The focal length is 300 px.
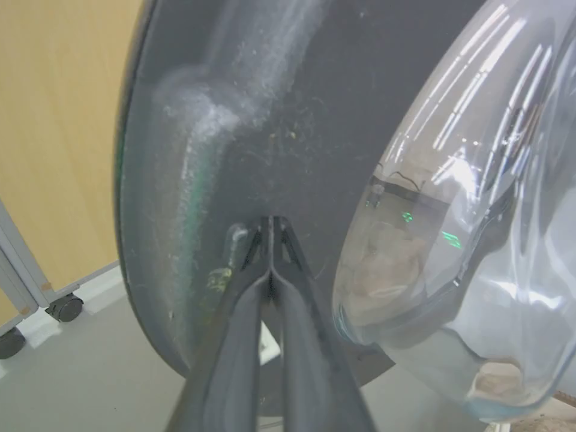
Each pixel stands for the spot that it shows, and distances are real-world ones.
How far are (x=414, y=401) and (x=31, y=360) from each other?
32.54 inches

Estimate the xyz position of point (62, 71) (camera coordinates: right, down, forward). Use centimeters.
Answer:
(-41.7, -26.8, 50.1)

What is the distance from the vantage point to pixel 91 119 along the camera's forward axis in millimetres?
565

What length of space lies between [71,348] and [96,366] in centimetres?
9.7

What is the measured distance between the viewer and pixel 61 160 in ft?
1.823

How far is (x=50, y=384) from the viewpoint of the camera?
583mm

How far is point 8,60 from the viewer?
443 millimetres

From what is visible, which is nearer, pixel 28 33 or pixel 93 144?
pixel 28 33

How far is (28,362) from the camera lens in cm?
62.1

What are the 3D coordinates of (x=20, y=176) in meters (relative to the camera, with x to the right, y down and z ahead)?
(-0.512, -0.075, 0.520)

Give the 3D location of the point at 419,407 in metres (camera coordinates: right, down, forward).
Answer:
(0.244, 0.356, 0.548)

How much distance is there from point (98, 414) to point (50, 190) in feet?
1.480

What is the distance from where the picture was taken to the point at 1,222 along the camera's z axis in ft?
1.720

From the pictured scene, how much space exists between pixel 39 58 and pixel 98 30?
116 millimetres

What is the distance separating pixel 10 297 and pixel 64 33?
55.9cm

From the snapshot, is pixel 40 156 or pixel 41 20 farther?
pixel 40 156

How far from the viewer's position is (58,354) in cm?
64.1

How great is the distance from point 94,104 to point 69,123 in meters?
0.060

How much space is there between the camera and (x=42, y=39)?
1.520 ft

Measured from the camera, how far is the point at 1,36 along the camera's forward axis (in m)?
0.424
